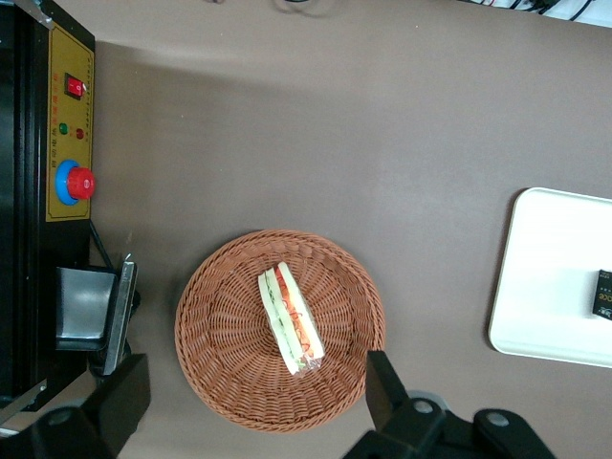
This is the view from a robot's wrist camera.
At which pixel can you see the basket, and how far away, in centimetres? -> column 221, row 326, 55.6 cm
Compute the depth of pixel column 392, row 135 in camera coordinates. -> 55.7 cm.
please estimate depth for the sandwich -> 46.6 cm.
